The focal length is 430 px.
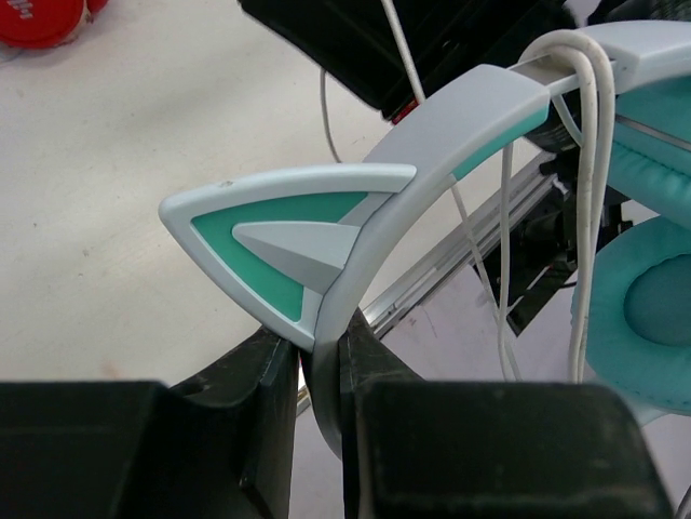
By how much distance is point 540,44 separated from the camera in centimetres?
10.0

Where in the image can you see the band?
[588, 108]

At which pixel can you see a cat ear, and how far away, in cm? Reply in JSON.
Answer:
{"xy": [293, 231], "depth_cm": 9.3}

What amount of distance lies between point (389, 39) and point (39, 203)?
1.085 ft

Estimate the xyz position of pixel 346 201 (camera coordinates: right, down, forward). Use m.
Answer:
(0.002, -0.013, 0.091)

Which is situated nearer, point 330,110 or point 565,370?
point 330,110

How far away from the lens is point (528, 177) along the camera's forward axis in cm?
58.7

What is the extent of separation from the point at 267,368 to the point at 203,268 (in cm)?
2.6

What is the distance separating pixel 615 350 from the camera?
17.4 cm

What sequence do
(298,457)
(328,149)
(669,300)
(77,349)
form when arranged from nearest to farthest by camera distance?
1. (669,300)
2. (77,349)
3. (298,457)
4. (328,149)

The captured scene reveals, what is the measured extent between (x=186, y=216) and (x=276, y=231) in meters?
0.02

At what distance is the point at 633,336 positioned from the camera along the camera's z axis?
173 millimetres

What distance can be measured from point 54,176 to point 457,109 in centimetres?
39.1

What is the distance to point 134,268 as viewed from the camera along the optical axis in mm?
382

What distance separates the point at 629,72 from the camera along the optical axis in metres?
0.09

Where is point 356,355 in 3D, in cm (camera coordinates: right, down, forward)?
(0.4, 2.0, 9.4)

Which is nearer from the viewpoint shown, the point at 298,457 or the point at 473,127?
the point at 473,127

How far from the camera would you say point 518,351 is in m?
0.54

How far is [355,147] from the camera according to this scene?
49.3 centimetres
